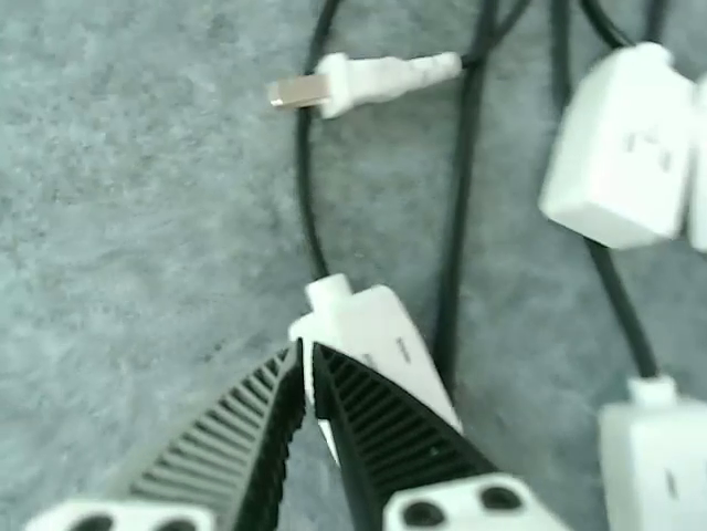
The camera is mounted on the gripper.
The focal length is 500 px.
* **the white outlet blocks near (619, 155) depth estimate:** 13.0 centimeters.
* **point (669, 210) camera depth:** 13.3 centimeters.
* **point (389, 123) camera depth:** 15.5 centimeters.
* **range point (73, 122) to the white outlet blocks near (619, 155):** 15.4 centimeters.
